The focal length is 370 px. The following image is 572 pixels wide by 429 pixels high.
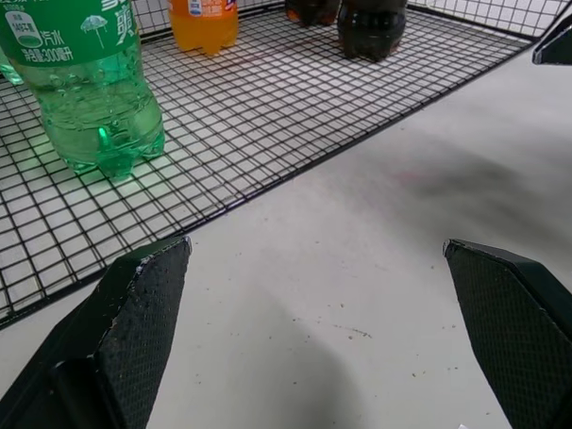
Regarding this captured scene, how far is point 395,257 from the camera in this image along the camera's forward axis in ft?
0.556

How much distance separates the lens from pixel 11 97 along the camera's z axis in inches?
11.36

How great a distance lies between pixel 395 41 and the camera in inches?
12.98

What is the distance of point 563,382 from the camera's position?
0.059m

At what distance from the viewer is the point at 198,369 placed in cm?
13.0

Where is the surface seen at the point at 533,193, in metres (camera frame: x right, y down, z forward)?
(0.135, -0.011, 0.202)

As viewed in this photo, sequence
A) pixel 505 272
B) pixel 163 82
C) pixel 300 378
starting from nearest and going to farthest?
pixel 505 272
pixel 300 378
pixel 163 82

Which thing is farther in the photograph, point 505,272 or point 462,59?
point 462,59

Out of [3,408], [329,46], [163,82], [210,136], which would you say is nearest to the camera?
[3,408]

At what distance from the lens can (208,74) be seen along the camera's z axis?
1.051 ft

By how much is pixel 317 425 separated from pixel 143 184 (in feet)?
0.514

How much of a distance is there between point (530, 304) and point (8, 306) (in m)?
0.178

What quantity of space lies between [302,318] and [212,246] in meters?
0.056

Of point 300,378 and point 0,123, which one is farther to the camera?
point 0,123

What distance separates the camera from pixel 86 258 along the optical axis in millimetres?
169

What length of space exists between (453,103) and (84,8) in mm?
247

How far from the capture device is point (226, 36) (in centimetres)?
34.0

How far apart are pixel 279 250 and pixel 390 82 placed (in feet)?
0.670

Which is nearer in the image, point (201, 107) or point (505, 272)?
point (505, 272)

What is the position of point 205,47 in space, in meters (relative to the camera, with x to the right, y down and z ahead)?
(-0.073, -0.152, 0.339)

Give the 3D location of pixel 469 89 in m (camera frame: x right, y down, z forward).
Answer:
(0.148, -0.101, 0.301)

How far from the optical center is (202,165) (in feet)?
0.737
